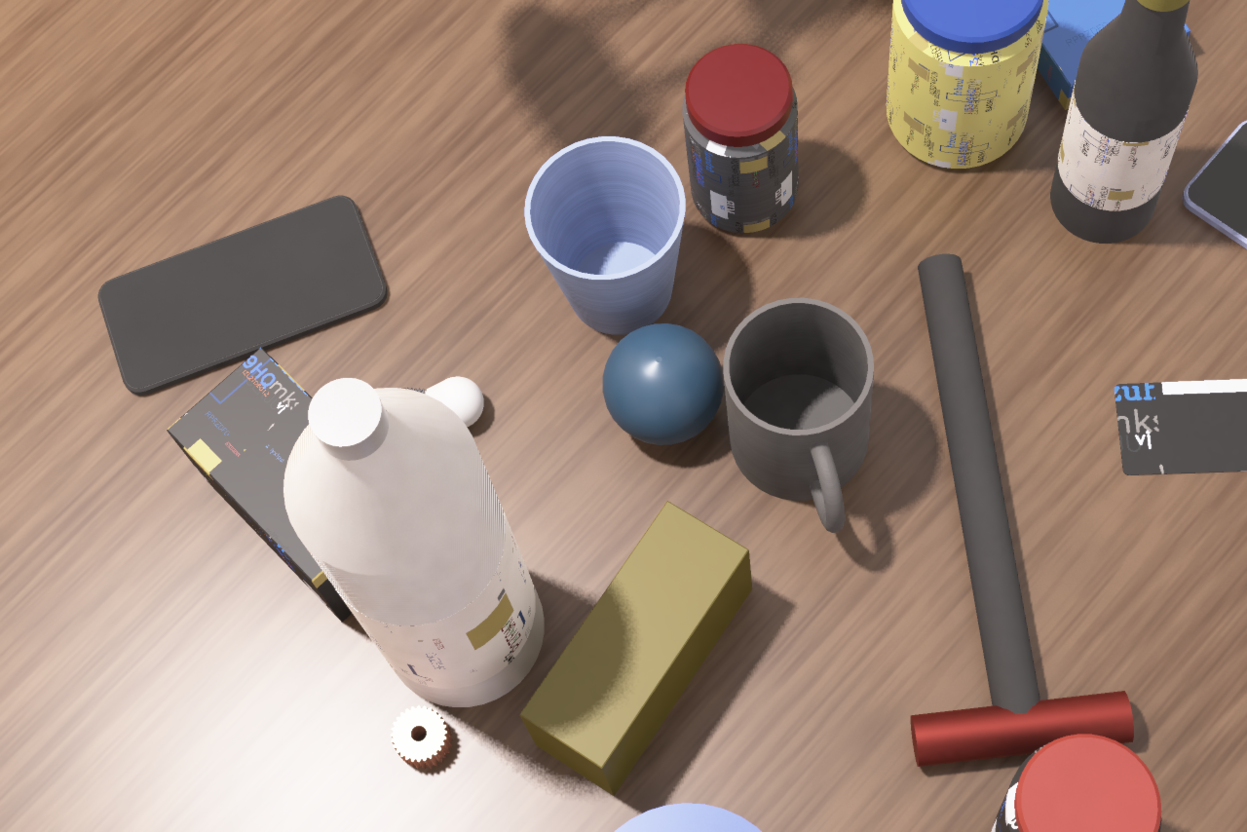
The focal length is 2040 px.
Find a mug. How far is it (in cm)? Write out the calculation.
Pixel: (800, 389)
Edges: (727, 408), (869, 419)
Apparent size = √((869 - 727)² + (419 - 408)²) = 142 px
Real size ≈ 7.4 cm
Distance from the camera = focal length · real size / apparent size = 2040 · 7.4 / 142 = 106.3 cm
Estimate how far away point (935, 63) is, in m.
1.09
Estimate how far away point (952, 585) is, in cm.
109.9
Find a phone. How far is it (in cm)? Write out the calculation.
Pixel: (241, 294)
Edges: (111, 343), (371, 246)
Apparent size = √((371 - 111)² + (343 - 246)²) = 278 px
Real size ≈ 16.1 cm
Distance from the camera = focal length · real size / apparent size = 2040 · 16.1 / 278 = 118.1 cm
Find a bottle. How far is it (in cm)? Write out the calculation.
Pixel: (415, 541)
Edges: (326, 576), (500, 504)
Apparent size = √((500 - 326)² + (576 - 504)²) = 188 px
Real size ≈ 8.6 cm
Distance from the camera = focal length · real size / apparent size = 2040 · 8.6 / 188 = 93.3 cm
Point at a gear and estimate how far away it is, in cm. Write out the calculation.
Pixel: (416, 728)
Edges: (405, 713), (437, 762)
Apparent size = √((437 - 405)² + (762 - 713)²) = 59 px
Real size ≈ 3.1 cm
Distance from the camera = focal length · real size / apparent size = 2040 · 3.1 / 59 = 107.2 cm
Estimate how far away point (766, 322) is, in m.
1.08
